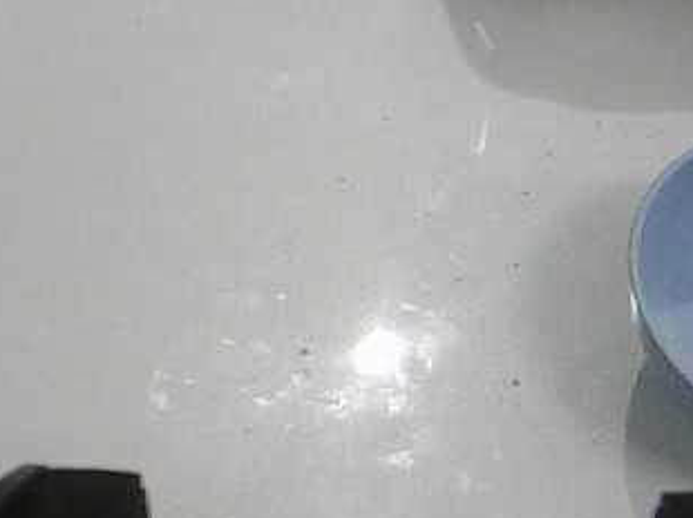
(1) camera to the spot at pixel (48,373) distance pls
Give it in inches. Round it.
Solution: 16
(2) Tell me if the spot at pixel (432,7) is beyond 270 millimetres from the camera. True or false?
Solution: true
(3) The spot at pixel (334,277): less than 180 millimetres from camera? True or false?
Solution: false
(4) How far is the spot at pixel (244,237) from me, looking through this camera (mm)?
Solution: 434
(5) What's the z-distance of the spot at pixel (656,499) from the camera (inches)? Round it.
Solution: 14
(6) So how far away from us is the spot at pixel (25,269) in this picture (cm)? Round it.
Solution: 43
